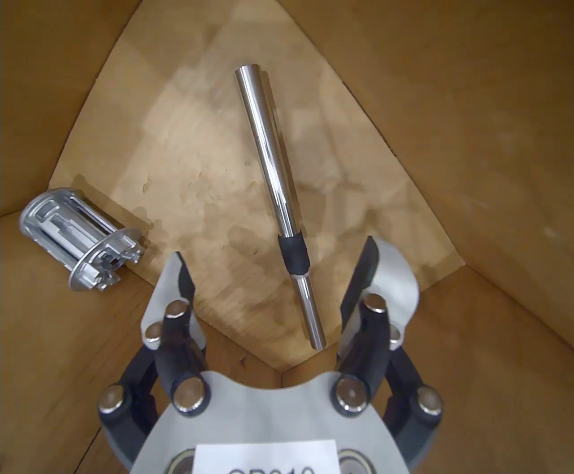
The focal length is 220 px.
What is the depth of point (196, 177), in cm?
16.7
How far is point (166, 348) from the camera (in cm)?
7.0
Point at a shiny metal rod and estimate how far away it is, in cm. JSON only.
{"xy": [269, 156], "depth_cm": 15.2}
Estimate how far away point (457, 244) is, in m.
0.178
